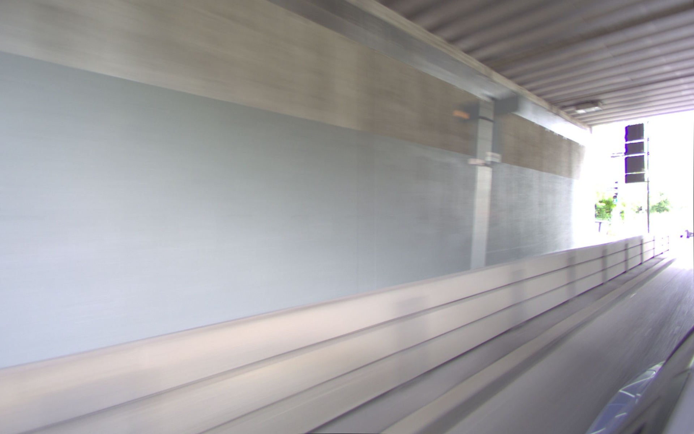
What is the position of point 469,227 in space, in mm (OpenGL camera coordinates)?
(2837, -309, -8004)

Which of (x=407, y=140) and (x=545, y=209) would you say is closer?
(x=407, y=140)

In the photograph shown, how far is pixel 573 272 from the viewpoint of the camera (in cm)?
564

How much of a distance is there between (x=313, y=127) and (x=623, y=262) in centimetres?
765

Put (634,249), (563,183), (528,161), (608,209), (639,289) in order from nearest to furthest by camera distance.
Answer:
(639,289) < (634,249) < (528,161) < (563,183) < (608,209)

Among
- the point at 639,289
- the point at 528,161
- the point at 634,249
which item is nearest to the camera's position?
the point at 639,289

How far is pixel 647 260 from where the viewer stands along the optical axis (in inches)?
402

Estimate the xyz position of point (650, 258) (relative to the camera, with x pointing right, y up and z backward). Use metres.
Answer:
(9.25, -1.32, -10.75)

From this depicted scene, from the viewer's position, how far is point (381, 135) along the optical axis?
609cm

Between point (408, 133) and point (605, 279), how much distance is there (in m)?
4.70

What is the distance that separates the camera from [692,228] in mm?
27464

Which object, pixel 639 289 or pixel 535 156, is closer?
pixel 639 289

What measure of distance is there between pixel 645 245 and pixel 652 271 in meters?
1.81

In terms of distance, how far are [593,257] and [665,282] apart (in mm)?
3053

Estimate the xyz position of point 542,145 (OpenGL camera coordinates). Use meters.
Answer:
(6.12, 1.98, -11.01)

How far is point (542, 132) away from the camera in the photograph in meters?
11.0

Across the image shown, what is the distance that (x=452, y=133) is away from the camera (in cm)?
763

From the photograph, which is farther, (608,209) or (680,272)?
(608,209)

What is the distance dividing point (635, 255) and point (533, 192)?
9.40 ft

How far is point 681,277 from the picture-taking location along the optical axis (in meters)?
8.36

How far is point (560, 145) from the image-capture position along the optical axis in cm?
1219

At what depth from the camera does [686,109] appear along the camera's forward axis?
1265cm

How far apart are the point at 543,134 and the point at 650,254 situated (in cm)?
440
